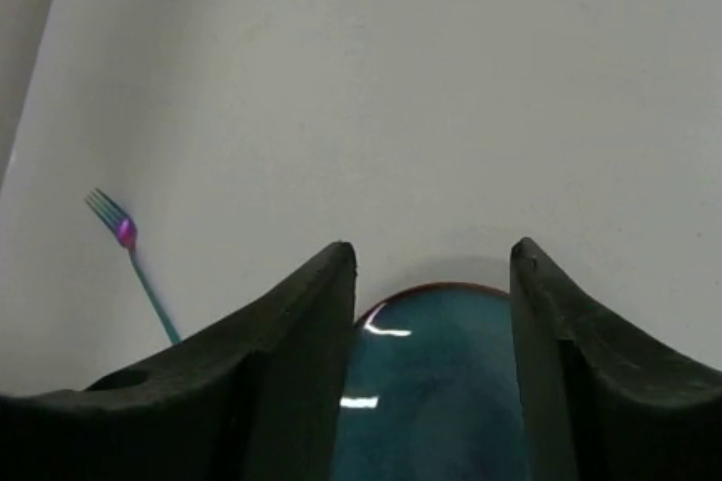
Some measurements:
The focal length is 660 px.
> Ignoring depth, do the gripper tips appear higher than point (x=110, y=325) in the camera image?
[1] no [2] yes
2
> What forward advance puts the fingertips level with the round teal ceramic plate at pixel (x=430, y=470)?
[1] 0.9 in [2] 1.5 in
2
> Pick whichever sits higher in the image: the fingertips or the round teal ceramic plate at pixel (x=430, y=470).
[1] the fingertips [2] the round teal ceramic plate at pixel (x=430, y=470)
1
